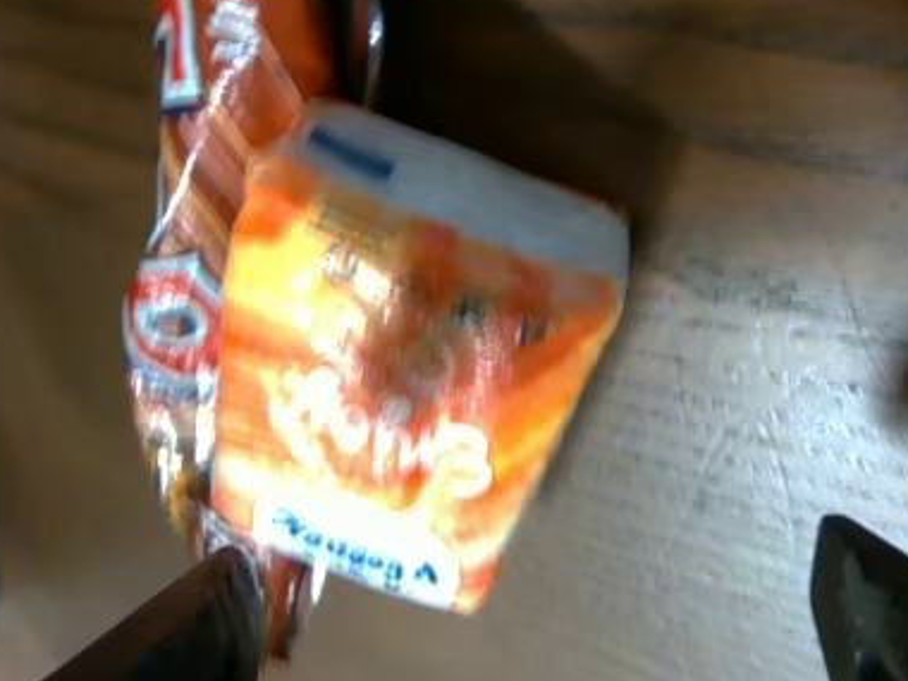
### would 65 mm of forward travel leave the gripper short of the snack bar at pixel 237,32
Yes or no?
No.

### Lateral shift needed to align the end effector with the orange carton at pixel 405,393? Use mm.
14 mm to the left.

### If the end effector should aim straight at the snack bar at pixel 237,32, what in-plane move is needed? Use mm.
38 mm to the left, then 62 mm up.

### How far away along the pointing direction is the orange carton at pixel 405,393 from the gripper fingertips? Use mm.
About 16 mm.

